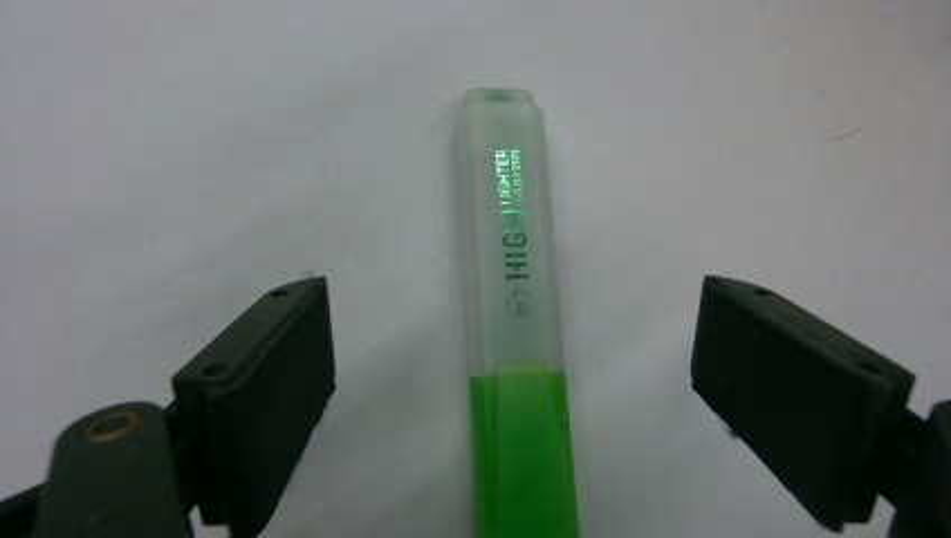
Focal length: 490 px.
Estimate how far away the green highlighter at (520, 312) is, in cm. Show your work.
True size: about 2.5 cm
Opposite edges: (464, 316), (560, 310)
Size in pixels = sqrt((560 - 464)^2 + (316 - 310)^2) = 96 px
Distance = focal length * true size / size in pixels = 490 * 2.5 / 96 = 12.8 cm
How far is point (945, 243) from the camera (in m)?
0.155
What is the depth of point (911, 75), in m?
0.172
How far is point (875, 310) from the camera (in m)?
0.146
